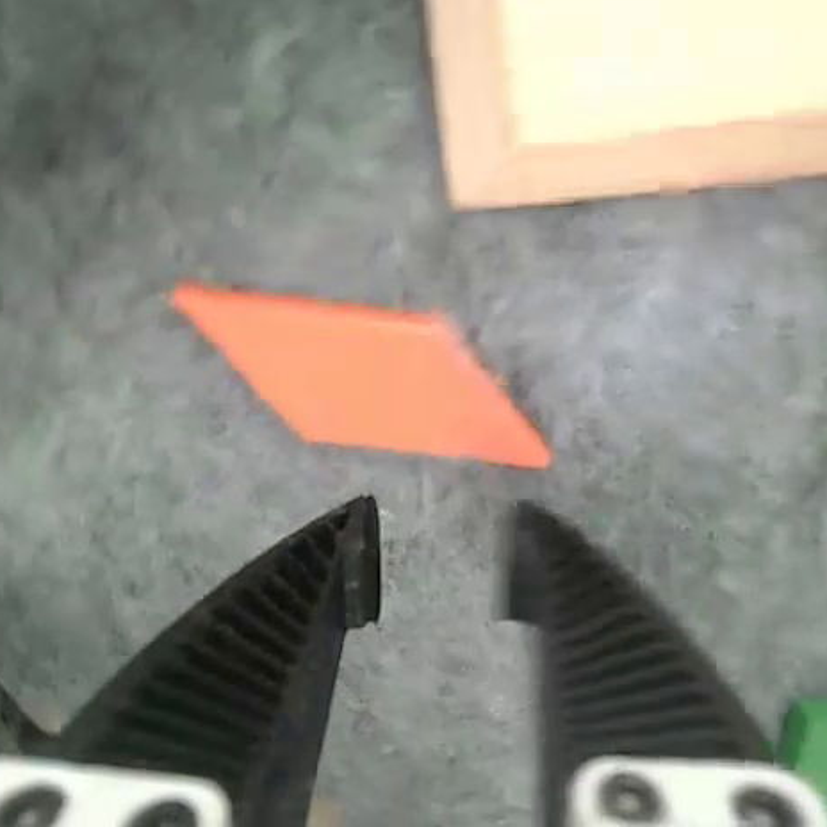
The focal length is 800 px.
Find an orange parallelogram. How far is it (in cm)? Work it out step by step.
Position in the image: (362, 375)
Edge pixels: (353, 446), (369, 307)
Size in the image = sqrt((369 - 353)**2 + (446 - 307)**2) = 140 px
Actual size ~ 2.8 cm
Depth = focal length * actual size / size in the image = 800 * 2.8 / 140 = 16.0 cm
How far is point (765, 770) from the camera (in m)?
0.078
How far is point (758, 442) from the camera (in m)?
0.165
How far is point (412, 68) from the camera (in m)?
0.137
